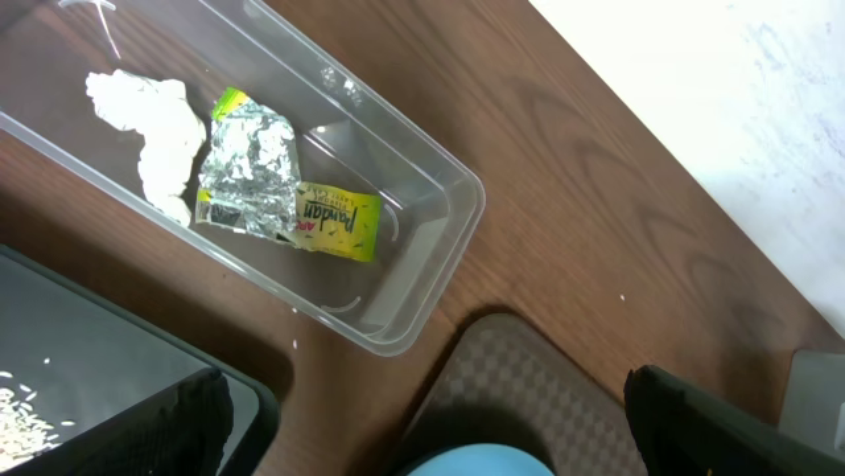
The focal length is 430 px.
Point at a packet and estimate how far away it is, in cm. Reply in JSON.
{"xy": [336, 221], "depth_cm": 33.1}
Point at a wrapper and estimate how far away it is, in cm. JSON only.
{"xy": [251, 179], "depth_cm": 29.8}
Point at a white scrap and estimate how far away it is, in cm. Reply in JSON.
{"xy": [145, 126], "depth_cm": 27.5}
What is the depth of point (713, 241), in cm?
54.6
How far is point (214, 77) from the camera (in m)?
0.318
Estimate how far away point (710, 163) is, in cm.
52.0
